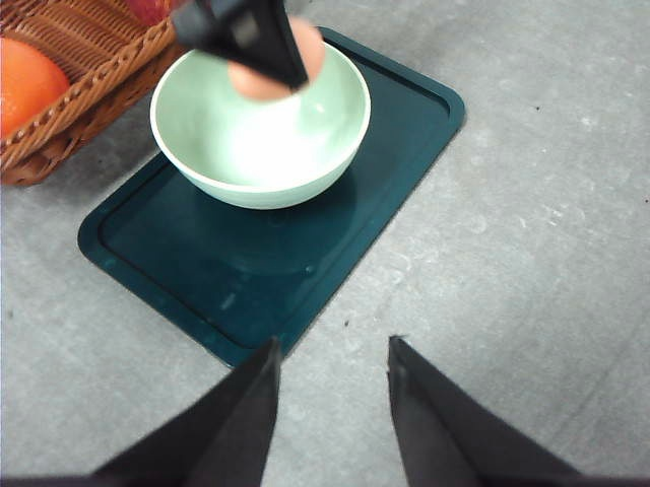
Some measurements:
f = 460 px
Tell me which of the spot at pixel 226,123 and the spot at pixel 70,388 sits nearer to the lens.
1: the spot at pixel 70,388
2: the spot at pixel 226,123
1
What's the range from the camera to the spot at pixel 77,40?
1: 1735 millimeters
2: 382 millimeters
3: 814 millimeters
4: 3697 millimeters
2
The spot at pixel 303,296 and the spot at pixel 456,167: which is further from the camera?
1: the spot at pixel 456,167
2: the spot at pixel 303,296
1
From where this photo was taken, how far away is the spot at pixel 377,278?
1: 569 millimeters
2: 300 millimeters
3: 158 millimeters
2
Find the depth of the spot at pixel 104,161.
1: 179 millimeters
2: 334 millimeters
2
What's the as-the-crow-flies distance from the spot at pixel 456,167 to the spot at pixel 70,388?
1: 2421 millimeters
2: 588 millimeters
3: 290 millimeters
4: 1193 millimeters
3
